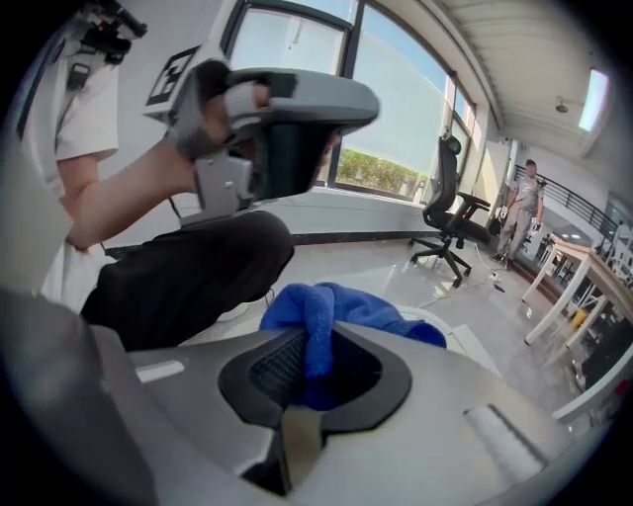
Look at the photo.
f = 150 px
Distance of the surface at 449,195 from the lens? 0.909 m
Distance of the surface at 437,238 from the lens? 1.773 m
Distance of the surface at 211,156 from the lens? 0.081 m
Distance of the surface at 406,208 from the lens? 1.291 m
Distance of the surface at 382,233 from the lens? 1.329 m
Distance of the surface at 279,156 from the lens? 0.111 m
